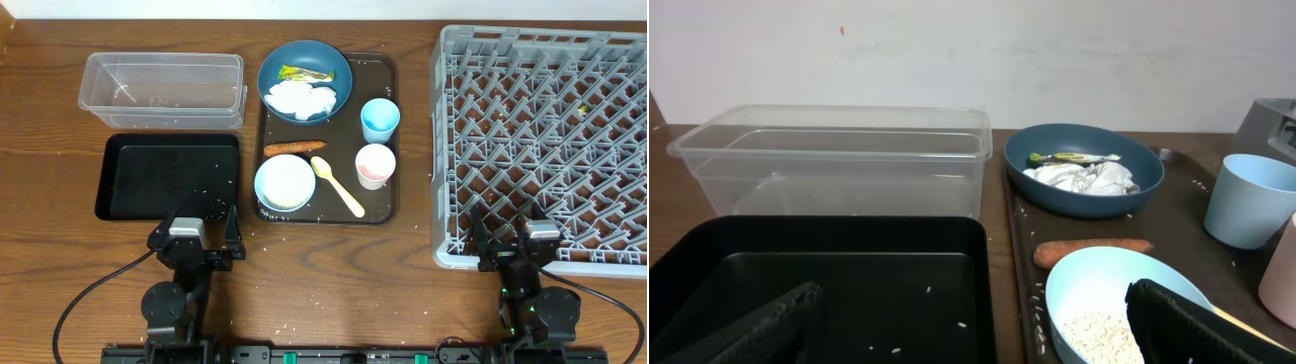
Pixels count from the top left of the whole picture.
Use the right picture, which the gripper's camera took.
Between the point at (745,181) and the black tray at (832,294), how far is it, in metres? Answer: approx 0.155 metres
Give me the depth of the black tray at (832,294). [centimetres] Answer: I'd say 29.0 centimetres.
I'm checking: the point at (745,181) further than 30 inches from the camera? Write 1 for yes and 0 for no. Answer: 0
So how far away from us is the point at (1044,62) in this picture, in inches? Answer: The depth is 22.2 inches.
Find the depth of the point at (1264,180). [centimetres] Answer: About 35.2 centimetres.
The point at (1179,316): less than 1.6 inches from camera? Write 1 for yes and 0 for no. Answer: 0
